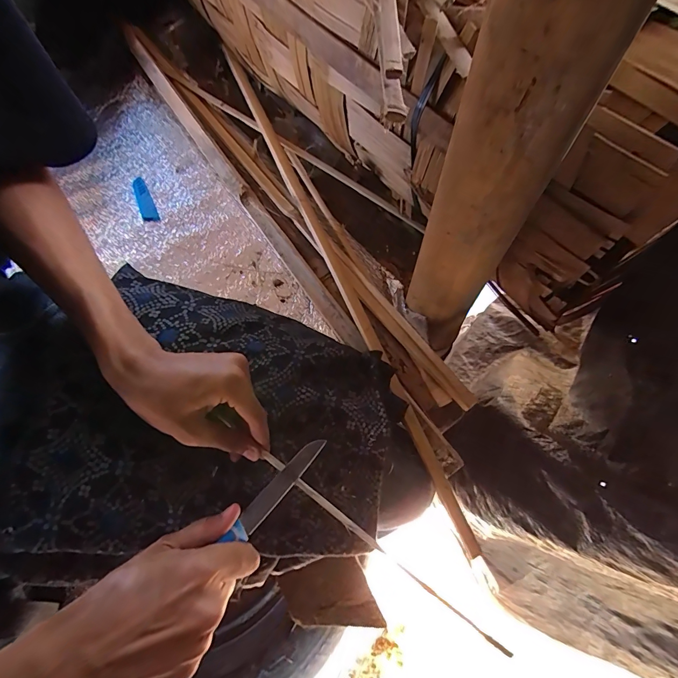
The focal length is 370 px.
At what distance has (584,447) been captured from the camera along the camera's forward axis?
13.59 inches

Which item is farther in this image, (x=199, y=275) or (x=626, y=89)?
(x=199, y=275)

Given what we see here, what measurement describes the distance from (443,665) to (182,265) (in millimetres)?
934

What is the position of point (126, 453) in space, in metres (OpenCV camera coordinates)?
(-0.165, 0.089, 0.284)

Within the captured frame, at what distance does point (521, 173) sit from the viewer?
25.0 cm

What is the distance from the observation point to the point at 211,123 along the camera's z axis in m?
0.640

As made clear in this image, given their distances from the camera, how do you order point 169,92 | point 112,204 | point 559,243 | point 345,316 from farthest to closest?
point 169,92 > point 112,204 > point 345,316 > point 559,243

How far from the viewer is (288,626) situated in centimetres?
52.3

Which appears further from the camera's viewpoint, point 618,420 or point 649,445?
point 618,420

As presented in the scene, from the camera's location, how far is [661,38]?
0.273 m

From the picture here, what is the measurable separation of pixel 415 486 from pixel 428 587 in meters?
0.651

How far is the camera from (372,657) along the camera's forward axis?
74.9 centimetres

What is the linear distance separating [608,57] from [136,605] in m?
0.414

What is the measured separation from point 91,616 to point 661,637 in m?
0.486

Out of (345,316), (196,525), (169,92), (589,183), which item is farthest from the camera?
(169,92)

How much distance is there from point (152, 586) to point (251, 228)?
0.467m

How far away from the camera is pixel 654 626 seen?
1.133 ft

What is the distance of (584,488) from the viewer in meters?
0.284

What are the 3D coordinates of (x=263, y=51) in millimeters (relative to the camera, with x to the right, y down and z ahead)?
(-110, -420, 533)

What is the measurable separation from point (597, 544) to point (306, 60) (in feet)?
1.885

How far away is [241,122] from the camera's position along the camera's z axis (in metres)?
0.647

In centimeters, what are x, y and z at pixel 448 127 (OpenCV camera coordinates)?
(10.4, -20.2, 34.8)

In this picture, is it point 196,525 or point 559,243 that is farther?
point 559,243
